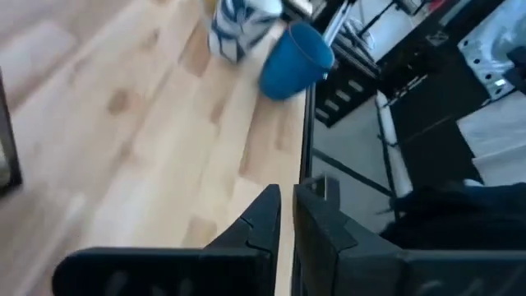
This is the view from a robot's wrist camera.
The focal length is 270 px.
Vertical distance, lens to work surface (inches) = 10.6
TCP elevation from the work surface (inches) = 7.5
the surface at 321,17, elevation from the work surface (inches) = 2.2
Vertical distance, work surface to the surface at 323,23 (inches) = 2.0
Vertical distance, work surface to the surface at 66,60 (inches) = 0.0
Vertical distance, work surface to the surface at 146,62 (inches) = 0.0
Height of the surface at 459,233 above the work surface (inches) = 1.2
